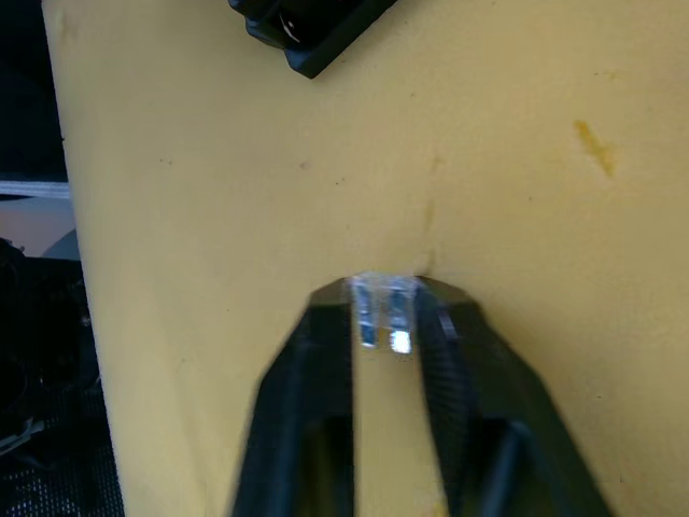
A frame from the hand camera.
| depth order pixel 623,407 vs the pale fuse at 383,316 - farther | The pale fuse at 383,316 |
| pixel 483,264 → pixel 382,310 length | 2.7 cm |
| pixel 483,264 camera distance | 9.1 cm |
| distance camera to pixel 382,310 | 10.3 cm |
